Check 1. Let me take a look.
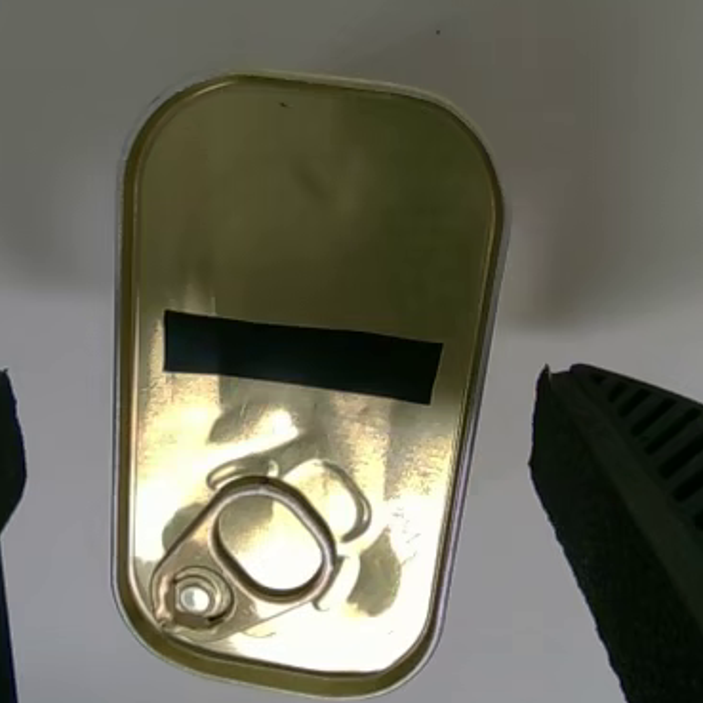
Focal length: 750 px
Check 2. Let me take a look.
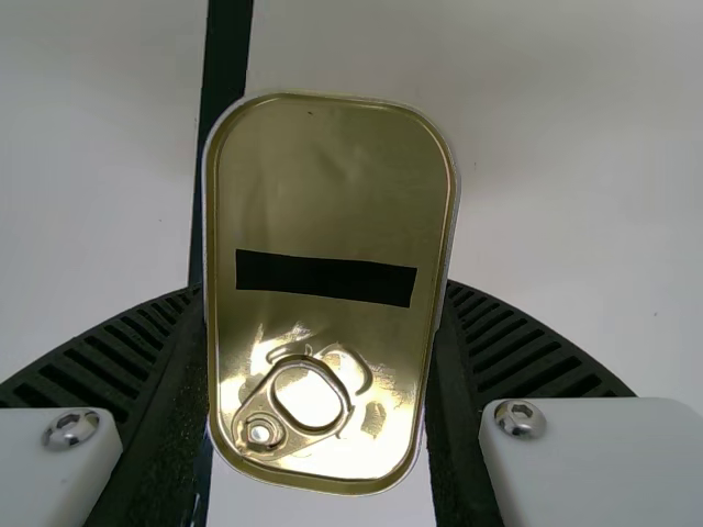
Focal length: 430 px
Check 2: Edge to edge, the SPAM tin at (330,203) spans 0.054 m.
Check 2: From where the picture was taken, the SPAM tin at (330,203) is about 0.093 m away.
